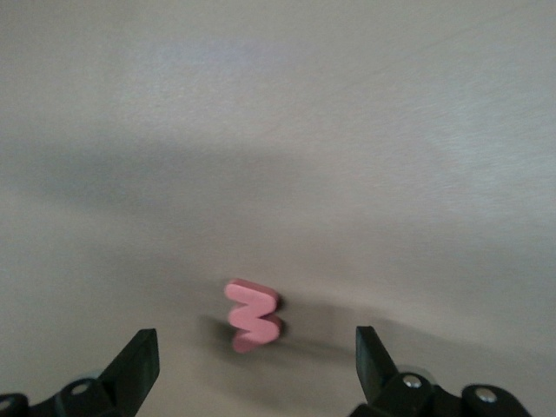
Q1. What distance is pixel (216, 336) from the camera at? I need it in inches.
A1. 6.8 in

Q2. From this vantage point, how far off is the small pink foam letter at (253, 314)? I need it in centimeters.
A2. 16.3 cm

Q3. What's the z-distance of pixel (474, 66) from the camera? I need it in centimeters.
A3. 14.1 cm

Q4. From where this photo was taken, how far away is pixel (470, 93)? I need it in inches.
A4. 5.6 in

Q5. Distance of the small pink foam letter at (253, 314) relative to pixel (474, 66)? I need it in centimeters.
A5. 14.8 cm

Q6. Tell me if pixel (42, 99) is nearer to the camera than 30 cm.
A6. Yes

